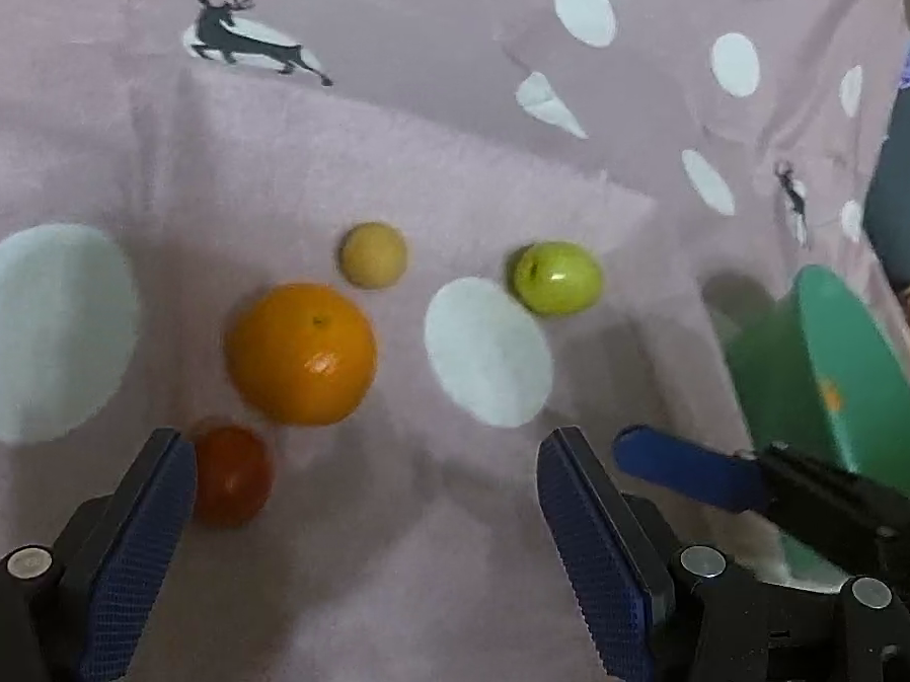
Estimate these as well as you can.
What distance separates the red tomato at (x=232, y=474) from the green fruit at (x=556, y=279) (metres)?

Approximately 0.171 metres.

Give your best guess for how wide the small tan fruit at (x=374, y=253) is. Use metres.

I'd say 0.028 metres.

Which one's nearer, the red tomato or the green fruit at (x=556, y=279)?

The red tomato is closer.

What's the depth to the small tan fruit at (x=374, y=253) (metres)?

The small tan fruit at (x=374, y=253) sits about 0.241 metres away.

